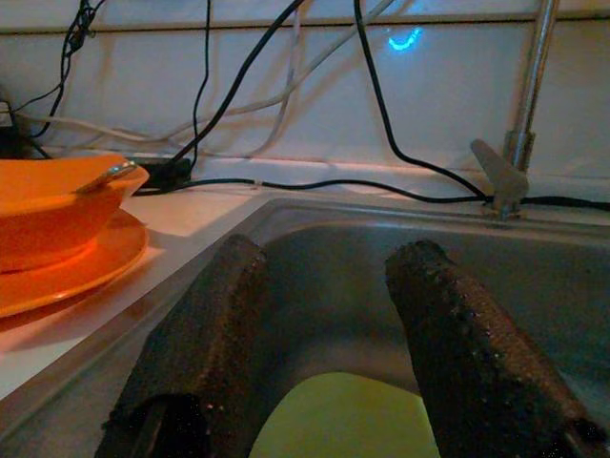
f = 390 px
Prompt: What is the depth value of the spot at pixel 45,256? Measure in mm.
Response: 256

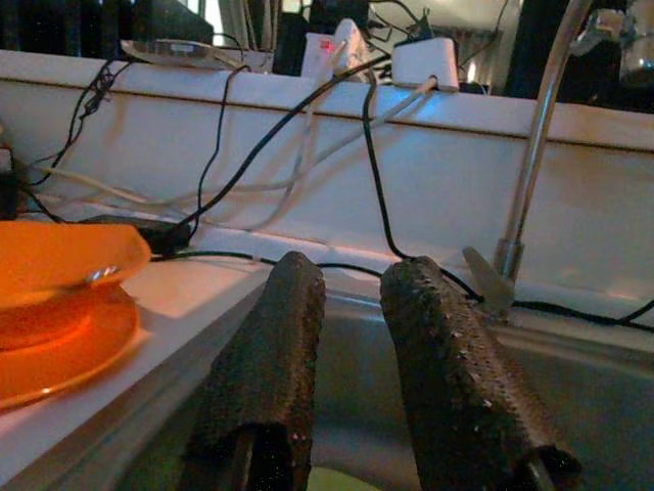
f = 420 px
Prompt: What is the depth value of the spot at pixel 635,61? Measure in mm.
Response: 222

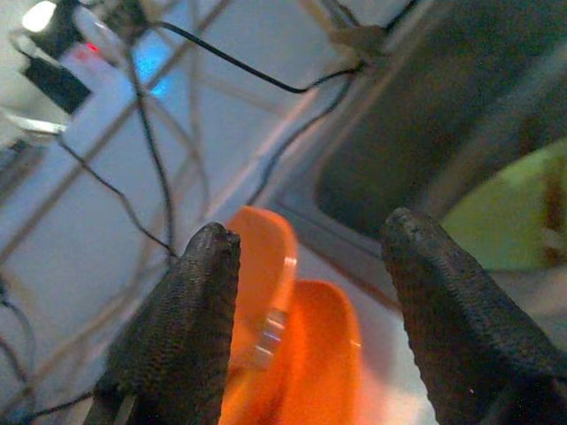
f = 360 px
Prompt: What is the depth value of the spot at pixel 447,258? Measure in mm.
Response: 74

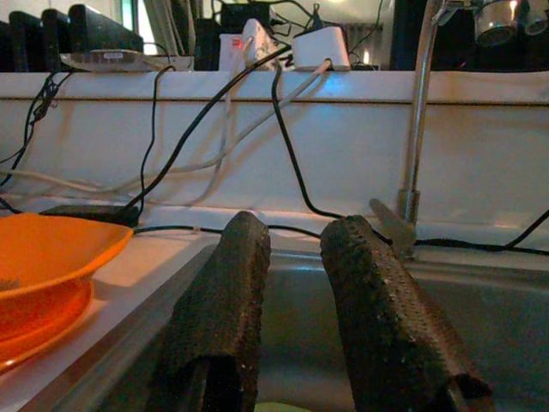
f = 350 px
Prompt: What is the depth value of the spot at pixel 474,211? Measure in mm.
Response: 474

